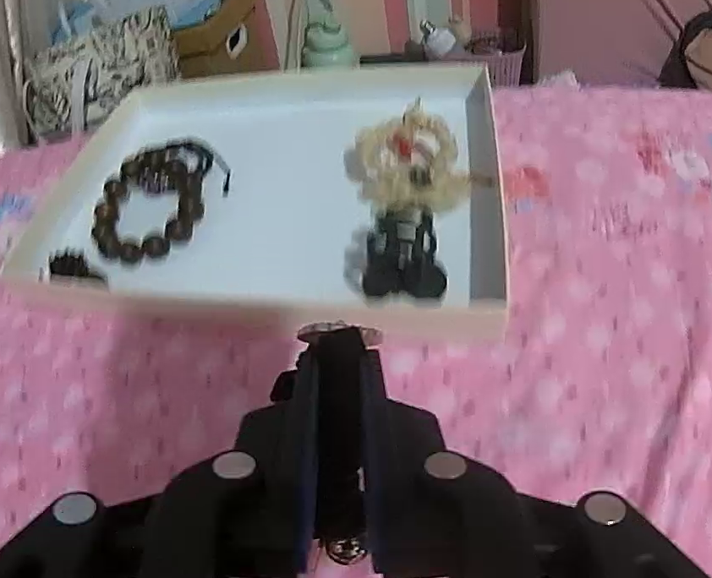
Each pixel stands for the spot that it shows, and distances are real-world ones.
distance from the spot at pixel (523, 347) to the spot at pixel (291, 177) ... 208 millimeters
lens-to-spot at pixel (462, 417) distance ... 243 millimeters
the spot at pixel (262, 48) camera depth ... 1004 millimeters
